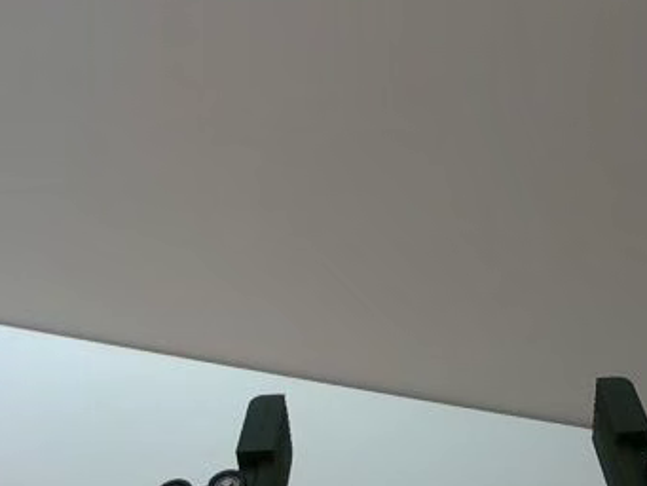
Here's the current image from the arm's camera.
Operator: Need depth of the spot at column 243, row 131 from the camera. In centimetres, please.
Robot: 41.3 centimetres.
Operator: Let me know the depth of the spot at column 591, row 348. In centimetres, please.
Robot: 37.8 centimetres.
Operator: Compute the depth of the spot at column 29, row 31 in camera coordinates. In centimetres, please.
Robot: 44.5 centimetres.
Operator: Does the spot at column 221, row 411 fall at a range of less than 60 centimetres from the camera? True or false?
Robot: True.
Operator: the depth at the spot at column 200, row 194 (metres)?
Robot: 0.443 metres.
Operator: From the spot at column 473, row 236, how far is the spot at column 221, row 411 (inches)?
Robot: 6.9 inches.
